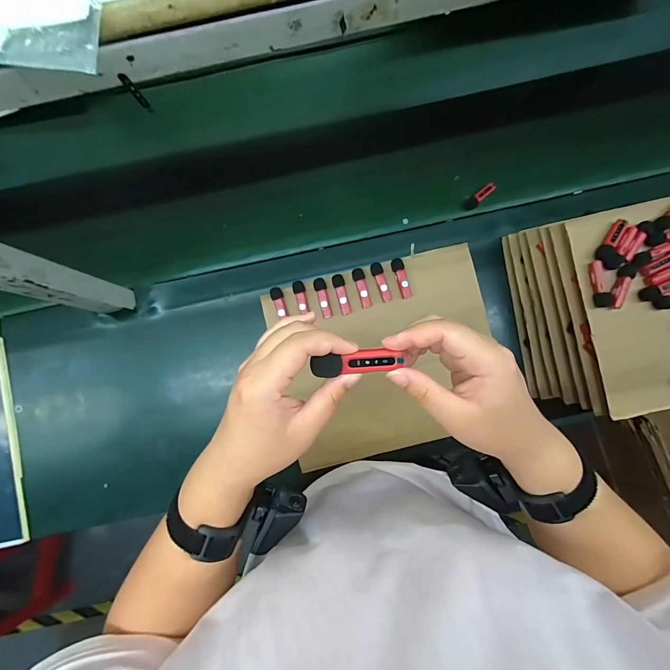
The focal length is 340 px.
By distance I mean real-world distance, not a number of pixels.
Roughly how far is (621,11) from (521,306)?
0.666 m

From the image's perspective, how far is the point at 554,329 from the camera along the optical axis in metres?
0.561

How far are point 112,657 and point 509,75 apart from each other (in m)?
1.136

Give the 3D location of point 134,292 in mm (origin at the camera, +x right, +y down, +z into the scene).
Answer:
(-368, -77, 633)

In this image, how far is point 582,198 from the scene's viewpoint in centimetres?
66.3

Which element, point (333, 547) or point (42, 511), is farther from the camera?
point (42, 511)

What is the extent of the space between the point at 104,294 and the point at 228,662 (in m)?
0.522

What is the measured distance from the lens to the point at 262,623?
0.208 m

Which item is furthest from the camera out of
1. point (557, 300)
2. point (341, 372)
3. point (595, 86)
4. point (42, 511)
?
point (595, 86)

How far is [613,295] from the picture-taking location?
0.486 m

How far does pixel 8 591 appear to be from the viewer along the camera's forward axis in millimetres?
1281

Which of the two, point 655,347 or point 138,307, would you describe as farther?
point 138,307

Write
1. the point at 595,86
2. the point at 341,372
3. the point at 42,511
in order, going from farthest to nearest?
the point at 595,86, the point at 42,511, the point at 341,372

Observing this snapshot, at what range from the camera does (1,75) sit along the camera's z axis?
0.214 meters

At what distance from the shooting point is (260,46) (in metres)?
0.234

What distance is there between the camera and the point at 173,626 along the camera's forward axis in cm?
26.0

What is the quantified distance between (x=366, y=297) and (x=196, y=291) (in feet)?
1.033

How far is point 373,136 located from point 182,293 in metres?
0.561

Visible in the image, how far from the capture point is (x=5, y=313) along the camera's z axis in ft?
2.113

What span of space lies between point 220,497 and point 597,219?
597 millimetres

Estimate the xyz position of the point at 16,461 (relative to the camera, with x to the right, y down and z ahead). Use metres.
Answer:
(-0.580, 0.229, 0.626)

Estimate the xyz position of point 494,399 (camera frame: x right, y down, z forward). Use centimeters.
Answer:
(10.3, 4.2, 22.2)

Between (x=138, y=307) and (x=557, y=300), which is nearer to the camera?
(x=557, y=300)
